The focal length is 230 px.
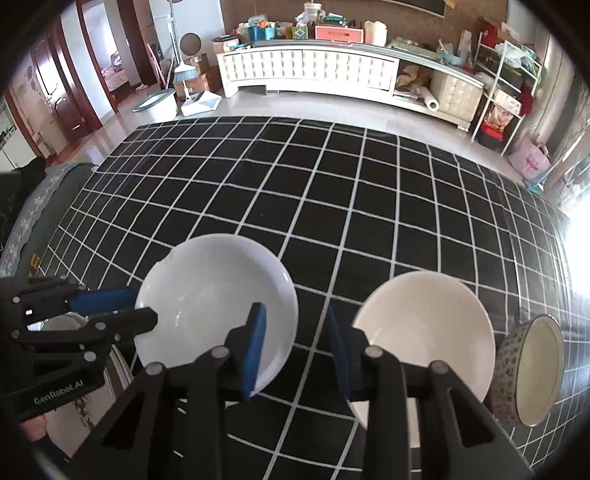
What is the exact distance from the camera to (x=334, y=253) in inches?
8.03

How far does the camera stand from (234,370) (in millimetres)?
71

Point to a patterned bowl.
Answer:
[531,369]

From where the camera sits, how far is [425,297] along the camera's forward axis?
0.132 m

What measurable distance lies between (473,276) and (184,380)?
0.257m

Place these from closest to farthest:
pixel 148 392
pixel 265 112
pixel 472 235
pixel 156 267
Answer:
pixel 148 392, pixel 156 267, pixel 472 235, pixel 265 112

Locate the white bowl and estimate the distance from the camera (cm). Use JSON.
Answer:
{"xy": [207, 307], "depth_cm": 16.1}

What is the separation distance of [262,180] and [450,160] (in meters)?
0.284

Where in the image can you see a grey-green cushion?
(33,211)

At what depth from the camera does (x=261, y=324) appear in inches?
3.98

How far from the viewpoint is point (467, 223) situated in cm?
21.4

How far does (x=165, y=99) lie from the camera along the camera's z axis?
1081mm

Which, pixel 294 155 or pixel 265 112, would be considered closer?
pixel 294 155

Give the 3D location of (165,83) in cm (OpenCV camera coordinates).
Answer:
(-112.7, -144.8, 130.4)

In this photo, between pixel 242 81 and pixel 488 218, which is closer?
pixel 488 218

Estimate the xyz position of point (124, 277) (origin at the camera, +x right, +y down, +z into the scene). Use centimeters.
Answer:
(-19.4, 3.0, 20.1)

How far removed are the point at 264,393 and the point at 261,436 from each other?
0.039 meters

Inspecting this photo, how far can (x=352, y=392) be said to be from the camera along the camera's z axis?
65 millimetres

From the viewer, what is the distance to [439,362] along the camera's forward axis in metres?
0.066

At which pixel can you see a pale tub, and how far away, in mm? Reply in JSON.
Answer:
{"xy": [155, 100], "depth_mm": 1074}

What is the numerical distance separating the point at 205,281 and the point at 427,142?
1.323 metres

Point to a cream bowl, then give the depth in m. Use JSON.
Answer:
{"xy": [424, 332], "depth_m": 0.139}

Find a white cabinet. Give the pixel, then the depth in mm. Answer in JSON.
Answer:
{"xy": [310, 70], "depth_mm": 1069}
